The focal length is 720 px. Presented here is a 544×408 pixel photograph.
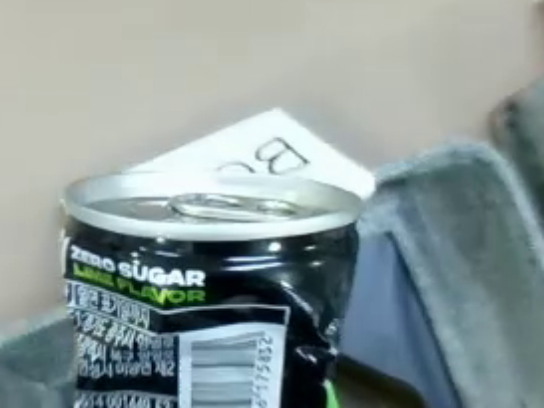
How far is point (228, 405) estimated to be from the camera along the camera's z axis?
0.115 meters

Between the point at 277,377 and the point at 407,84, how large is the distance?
303mm

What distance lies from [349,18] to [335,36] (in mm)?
15

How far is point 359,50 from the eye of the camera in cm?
39.1

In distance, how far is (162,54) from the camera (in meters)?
0.363

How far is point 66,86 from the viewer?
1.140 feet

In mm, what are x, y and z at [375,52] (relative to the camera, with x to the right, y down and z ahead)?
(59, -84, 393)

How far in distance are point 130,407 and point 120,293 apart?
19 mm

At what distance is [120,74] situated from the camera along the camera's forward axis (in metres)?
0.356

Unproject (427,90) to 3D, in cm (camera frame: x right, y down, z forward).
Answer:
(8.8, -6.4, 39.6)

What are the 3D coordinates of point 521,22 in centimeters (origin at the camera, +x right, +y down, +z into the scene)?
(15.6, -11.2, 42.0)

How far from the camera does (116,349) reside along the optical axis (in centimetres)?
11.5

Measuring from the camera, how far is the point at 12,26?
347mm

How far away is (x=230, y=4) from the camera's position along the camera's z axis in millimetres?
378

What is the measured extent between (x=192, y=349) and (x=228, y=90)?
0.877ft

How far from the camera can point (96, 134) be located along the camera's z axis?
0.347m

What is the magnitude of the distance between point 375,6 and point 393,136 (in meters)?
0.076
